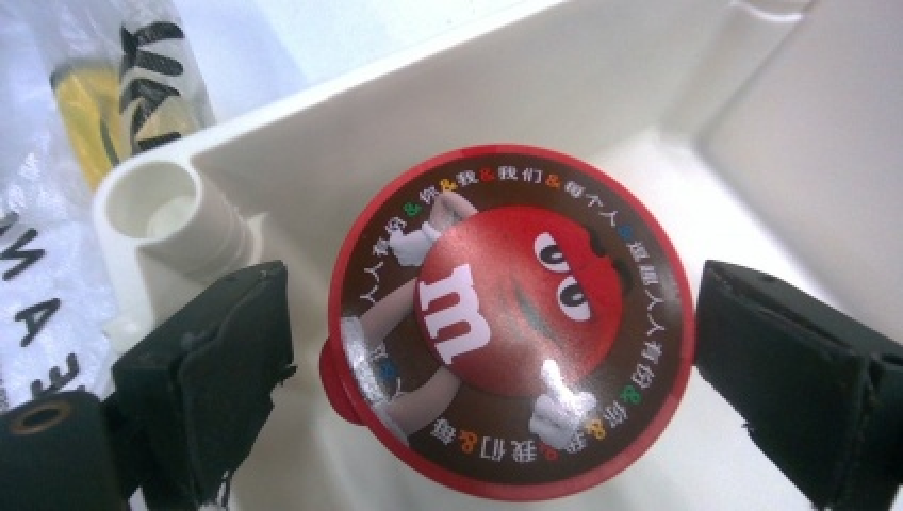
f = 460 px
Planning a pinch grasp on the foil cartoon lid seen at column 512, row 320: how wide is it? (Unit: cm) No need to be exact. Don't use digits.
six centimetres
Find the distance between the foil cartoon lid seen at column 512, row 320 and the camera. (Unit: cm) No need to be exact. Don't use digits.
eight centimetres
